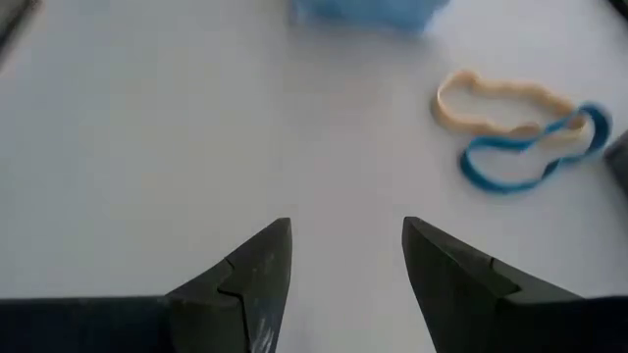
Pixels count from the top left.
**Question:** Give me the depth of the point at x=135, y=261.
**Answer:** 22.8 cm

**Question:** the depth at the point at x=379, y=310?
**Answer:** 21.9 cm

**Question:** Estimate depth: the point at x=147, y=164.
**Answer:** 26.9 cm

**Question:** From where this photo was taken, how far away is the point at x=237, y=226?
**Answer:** 24.5 cm

